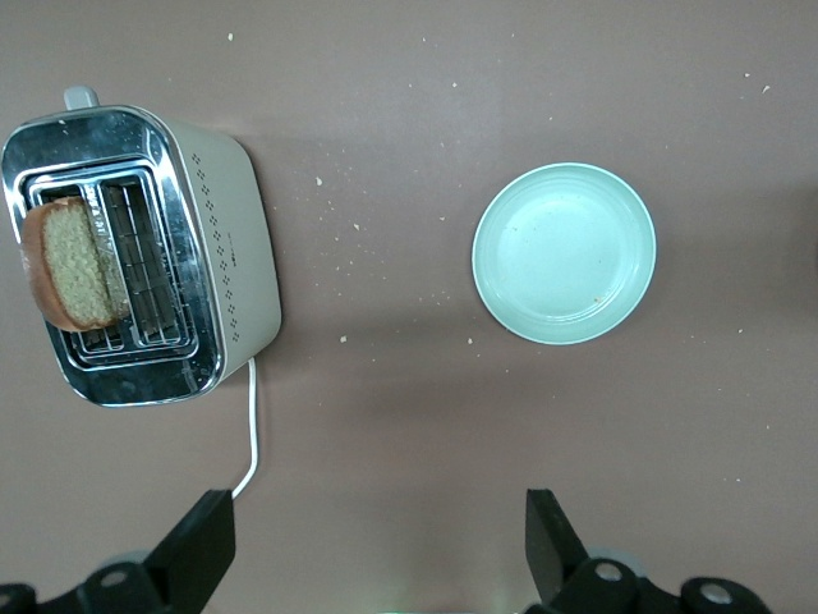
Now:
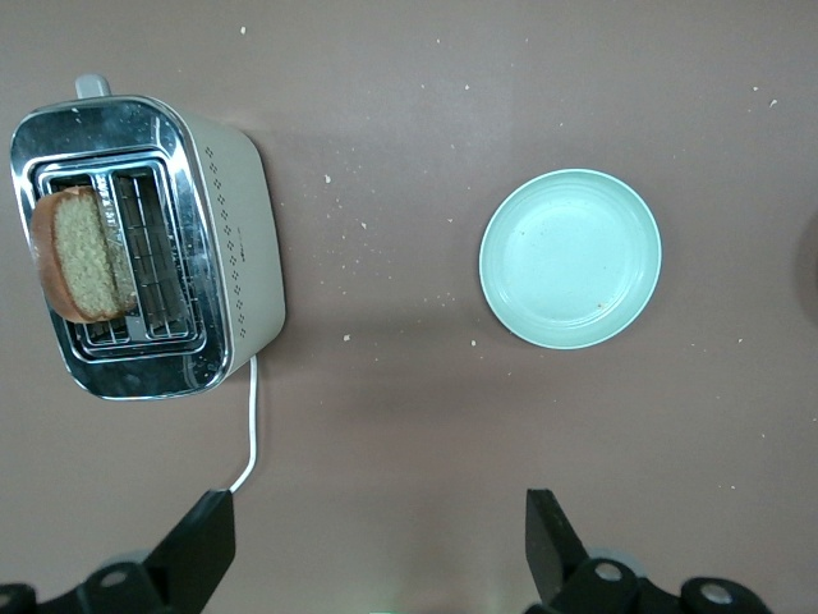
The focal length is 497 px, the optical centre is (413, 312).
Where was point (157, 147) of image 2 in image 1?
[144, 156]
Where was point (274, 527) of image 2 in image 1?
[278, 529]
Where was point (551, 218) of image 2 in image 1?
[543, 213]
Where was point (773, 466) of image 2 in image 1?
[779, 457]
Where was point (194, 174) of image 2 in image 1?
[181, 181]
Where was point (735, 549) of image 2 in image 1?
[743, 542]
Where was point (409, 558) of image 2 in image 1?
[413, 557]
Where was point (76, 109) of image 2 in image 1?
[62, 121]
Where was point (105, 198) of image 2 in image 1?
[94, 208]
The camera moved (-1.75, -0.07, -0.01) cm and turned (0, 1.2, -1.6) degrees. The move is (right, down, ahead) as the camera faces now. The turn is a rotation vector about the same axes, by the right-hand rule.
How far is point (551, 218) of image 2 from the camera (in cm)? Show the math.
Match in image 1: (543, 213)
Lens distortion: small
With the camera's turn undone = (543, 213) rotated by (0, -1.2, 1.6) degrees = (535, 217)
Parallax in x = 535 - 551 = -16 px
Pixels from centre = 535 - 413 = 122 px
Depth = (focal length · move right - pixels from centre · move ahead) / parallax = (497 · (-1.75) - 122 · (-0.01)) / (-16) = (-869.75 - (-1.22)) / (-16) = -868.53 / (-16) = 54.3 cm
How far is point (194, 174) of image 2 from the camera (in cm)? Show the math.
Match in image 1: (181, 181)
Lens distortion: small
With the camera's turn undone = (181, 181) rotated by (0, -1.2, 1.6) degrees = (172, 173)
Parallax in x = 172 - 194 = -22 px
Pixels from centre = 172 - 413 = -241 px
Depth = (focal length · move right - pixels from centre · move ahead) / parallax = (497 · (-1.75) - (-241) · (-0.01)) / (-22) = (-869.75 - 2.41) / (-22) = -872.16 / (-22) = 39.6 cm
